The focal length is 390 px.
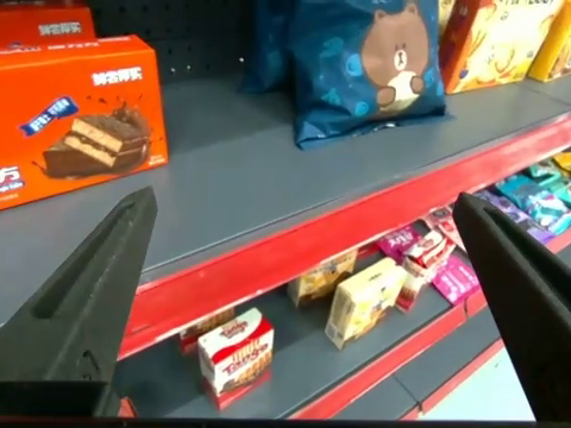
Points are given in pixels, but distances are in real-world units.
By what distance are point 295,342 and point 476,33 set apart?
21.27 inches

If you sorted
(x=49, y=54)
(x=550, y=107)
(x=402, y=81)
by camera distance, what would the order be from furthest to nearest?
1. (x=550, y=107)
2. (x=402, y=81)
3. (x=49, y=54)

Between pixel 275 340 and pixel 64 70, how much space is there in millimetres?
545

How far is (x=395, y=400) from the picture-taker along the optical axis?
3.239 feet

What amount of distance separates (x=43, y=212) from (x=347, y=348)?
1.807 ft

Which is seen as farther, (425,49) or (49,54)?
(425,49)

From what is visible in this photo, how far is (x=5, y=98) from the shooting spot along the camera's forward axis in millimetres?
258

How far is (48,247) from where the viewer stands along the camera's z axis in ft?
0.884

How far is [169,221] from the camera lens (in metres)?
0.300

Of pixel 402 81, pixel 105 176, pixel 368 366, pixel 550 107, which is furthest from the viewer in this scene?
pixel 368 366

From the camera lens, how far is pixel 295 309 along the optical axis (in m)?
0.741

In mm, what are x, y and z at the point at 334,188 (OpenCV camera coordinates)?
(43, -23, 343)

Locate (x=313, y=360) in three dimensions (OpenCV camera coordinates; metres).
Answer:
(0.048, 0.249, 0.671)

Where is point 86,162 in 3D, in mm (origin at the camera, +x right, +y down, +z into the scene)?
(-161, -42, 317)

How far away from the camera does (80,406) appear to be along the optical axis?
60 mm

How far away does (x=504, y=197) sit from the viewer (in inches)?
40.19

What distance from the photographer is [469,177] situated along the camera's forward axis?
43.5 cm

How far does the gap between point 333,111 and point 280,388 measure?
0.450 meters

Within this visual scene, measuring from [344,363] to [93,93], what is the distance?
571mm

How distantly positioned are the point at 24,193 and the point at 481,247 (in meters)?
0.319

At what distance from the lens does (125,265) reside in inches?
3.89

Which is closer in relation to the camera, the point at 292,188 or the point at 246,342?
the point at 292,188
